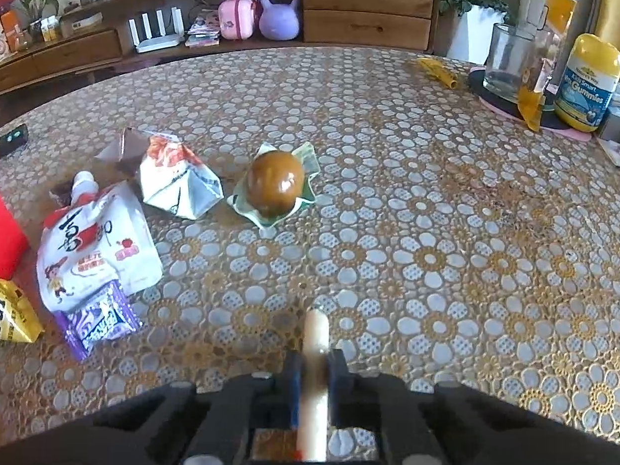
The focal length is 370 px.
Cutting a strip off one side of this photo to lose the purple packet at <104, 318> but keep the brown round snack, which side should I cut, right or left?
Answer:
left
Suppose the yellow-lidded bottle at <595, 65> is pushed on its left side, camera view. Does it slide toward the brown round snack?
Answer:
no
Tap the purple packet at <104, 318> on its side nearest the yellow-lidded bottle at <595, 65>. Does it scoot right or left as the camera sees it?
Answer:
left
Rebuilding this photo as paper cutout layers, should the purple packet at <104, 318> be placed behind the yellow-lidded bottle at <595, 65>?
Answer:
no
